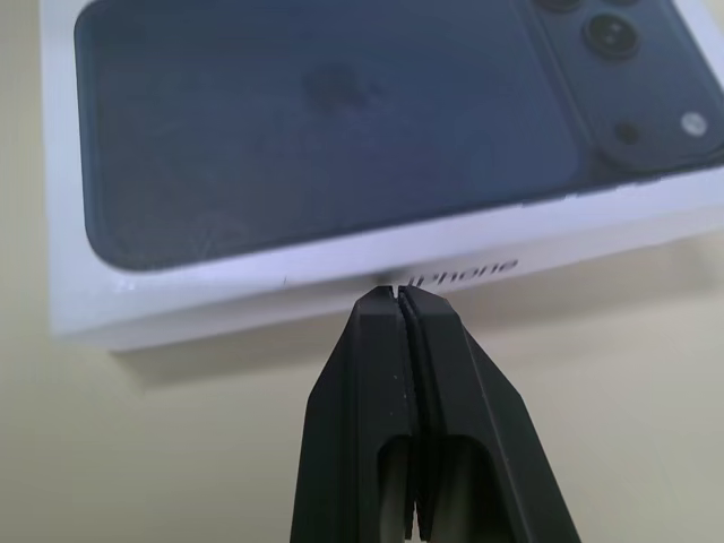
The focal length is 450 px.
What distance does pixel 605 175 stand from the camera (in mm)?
98

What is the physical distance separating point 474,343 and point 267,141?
59 millimetres

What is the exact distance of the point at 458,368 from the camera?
0.066m

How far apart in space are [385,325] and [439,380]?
1.5cm

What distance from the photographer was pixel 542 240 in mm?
95

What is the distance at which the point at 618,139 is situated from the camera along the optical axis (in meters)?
0.101

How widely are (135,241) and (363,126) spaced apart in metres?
0.054

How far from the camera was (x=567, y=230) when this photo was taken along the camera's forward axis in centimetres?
9.4

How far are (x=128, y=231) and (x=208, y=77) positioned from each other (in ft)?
0.127

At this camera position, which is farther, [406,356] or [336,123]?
[336,123]

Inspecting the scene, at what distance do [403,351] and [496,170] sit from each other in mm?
48

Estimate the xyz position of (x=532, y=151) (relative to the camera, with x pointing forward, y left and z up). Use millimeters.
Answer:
(98, -39, 27)

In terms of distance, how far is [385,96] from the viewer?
0.326 feet

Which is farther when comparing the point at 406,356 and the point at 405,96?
the point at 405,96

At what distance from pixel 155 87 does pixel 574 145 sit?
9.5 cm

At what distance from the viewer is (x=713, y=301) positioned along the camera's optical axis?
13.5 cm

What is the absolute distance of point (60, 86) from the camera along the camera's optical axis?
100mm

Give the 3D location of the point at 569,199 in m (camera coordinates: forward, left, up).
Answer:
(0.096, -0.046, 0.016)

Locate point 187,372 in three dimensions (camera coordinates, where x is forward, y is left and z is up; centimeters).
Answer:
(10.9, 4.2, -2.5)

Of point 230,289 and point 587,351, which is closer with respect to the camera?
point 230,289

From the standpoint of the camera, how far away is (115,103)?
98 mm
